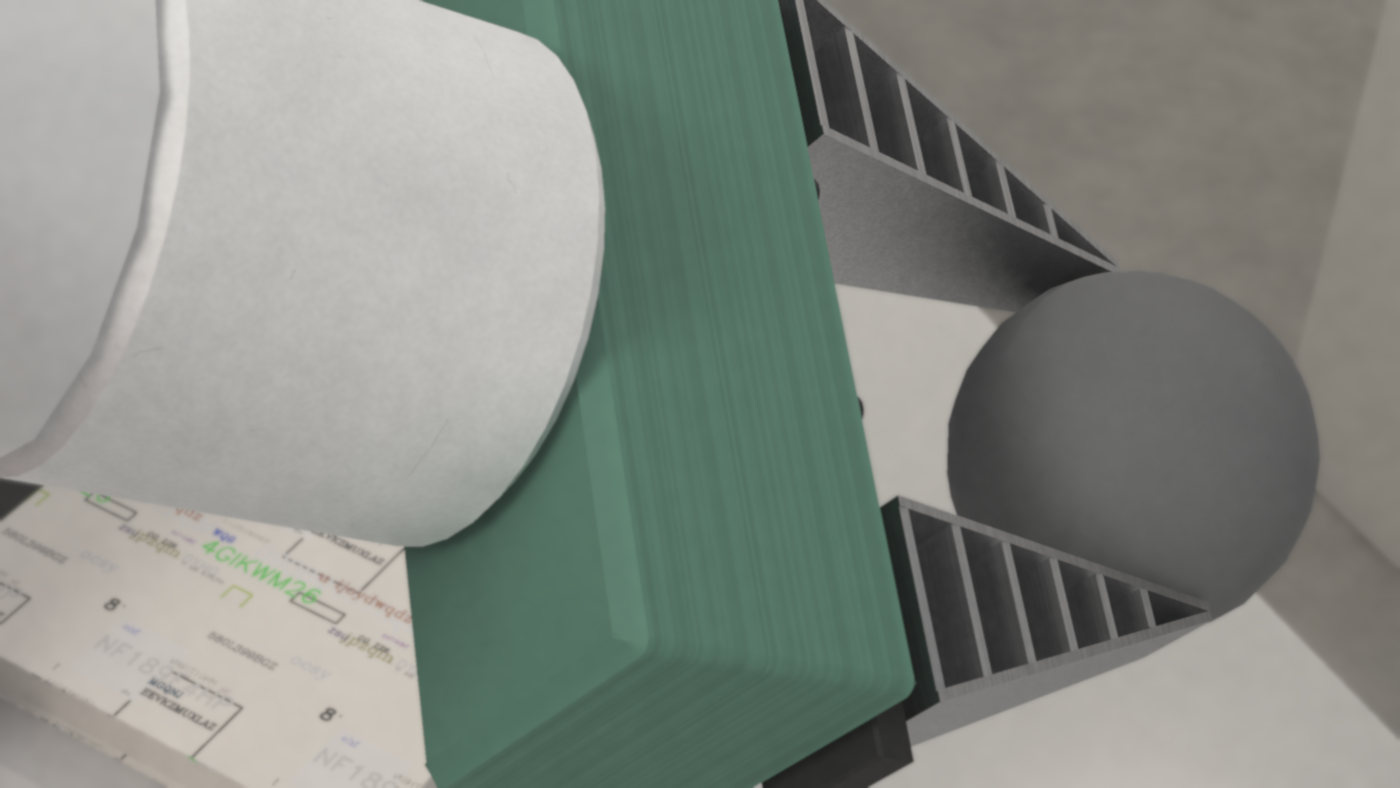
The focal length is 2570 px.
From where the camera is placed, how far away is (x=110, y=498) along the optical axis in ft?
2.332

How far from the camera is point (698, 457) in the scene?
304 mm

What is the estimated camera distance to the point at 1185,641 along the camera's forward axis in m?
0.711

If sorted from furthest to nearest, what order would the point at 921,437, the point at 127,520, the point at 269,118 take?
the point at 921,437
the point at 127,520
the point at 269,118

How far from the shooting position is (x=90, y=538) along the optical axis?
2.292 feet

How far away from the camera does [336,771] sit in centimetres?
64.0

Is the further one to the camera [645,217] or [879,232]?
[879,232]

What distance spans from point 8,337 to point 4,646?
0.424 metres

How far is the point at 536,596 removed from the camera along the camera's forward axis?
300mm

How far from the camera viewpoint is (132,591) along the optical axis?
68.4 centimetres

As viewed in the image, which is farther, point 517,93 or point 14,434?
point 517,93

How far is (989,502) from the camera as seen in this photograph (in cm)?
38.3

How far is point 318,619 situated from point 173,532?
0.053m

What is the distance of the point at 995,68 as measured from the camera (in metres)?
2.540

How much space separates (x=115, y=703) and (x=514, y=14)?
37.0cm

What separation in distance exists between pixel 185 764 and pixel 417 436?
380 millimetres

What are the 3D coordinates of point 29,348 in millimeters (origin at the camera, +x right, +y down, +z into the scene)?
(-69, -5, 266)

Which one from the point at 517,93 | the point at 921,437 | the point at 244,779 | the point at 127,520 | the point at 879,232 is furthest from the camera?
the point at 921,437

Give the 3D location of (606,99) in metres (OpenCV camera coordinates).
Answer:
(-0.012, -0.037, 0.325)

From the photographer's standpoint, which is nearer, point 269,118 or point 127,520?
point 269,118

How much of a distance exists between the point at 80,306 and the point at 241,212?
0.76 inches

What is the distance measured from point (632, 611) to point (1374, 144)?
1.698 m

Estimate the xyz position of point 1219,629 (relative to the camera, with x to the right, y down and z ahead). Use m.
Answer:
(0.145, 0.066, 0.715)
